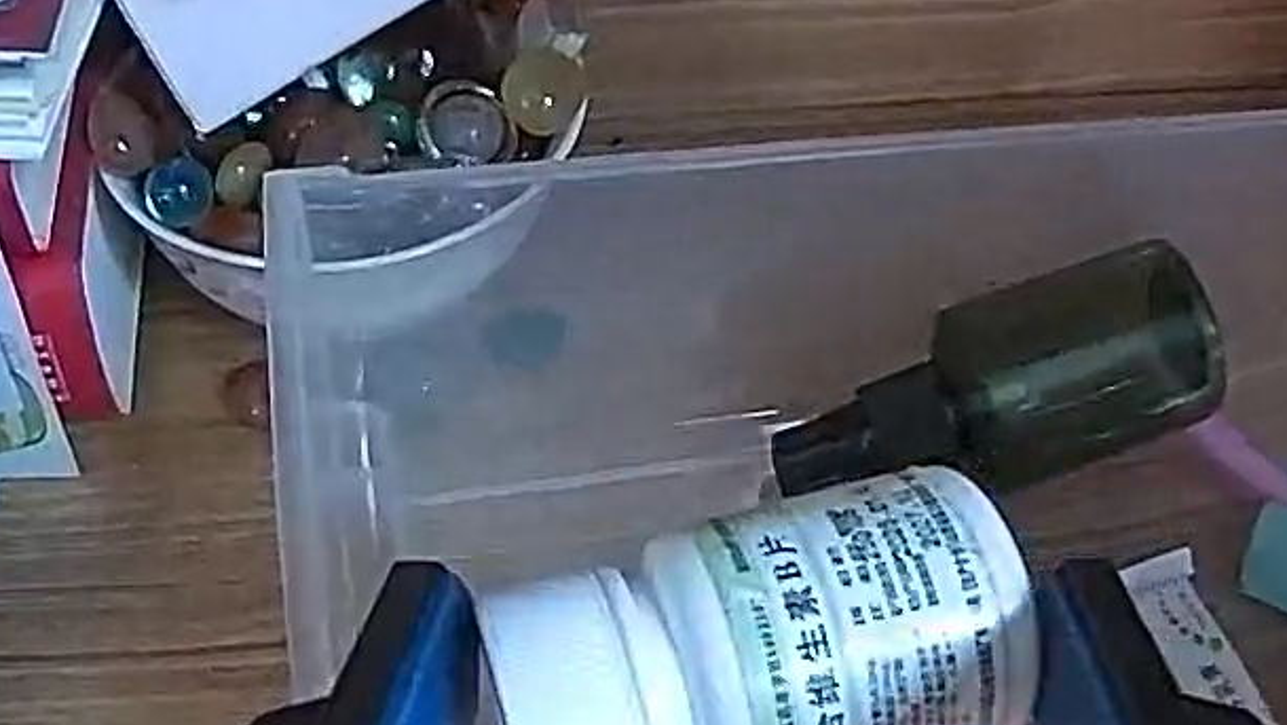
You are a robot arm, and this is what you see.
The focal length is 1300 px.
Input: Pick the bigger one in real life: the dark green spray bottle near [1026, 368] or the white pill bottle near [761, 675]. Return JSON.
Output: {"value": "dark green spray bottle"}
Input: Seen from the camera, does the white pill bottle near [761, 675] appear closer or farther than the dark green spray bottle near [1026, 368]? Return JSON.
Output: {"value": "closer"}
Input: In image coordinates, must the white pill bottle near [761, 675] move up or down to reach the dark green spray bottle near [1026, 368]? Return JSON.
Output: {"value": "up"}
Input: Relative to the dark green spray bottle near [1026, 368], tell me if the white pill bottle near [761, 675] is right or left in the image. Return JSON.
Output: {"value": "left"}
